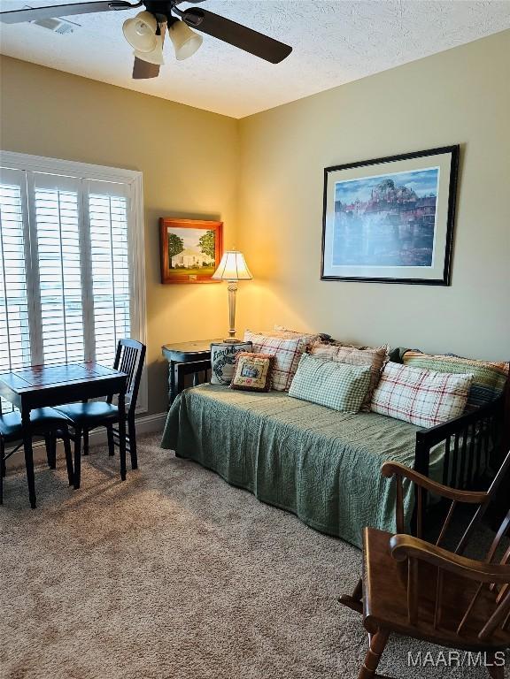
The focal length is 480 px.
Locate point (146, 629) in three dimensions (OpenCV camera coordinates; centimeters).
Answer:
(-43, 116, 191)

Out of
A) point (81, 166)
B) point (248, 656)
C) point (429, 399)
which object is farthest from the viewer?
point (81, 166)

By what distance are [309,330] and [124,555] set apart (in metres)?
2.29

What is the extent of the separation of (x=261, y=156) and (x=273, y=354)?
1.85 metres

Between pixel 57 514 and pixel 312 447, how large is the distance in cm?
152

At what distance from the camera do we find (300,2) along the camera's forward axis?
2.44 metres

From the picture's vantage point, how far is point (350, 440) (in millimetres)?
2547

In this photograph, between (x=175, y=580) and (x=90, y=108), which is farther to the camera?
(x=90, y=108)

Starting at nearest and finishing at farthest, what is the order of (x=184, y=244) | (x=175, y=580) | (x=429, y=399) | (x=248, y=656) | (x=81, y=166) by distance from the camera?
(x=248, y=656) → (x=175, y=580) → (x=429, y=399) → (x=81, y=166) → (x=184, y=244)

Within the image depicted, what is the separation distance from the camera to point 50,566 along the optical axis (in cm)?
230

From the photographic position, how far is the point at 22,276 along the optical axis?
3.30 m

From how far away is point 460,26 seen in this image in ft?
8.73

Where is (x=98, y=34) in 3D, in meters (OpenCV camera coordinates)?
(-0.91, -1.77, 2.78)

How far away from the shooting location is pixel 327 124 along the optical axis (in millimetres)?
3699

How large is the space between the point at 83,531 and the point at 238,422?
108cm

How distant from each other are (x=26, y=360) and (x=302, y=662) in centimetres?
265

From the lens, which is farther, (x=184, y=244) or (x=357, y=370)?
(x=184, y=244)

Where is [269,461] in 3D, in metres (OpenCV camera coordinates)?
(0.09, 0.73, 2.88)

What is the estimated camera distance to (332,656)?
1.80 m

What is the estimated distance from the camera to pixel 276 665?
176cm

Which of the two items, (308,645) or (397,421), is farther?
(397,421)

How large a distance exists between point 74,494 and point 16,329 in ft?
3.99

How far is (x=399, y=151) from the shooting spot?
328cm
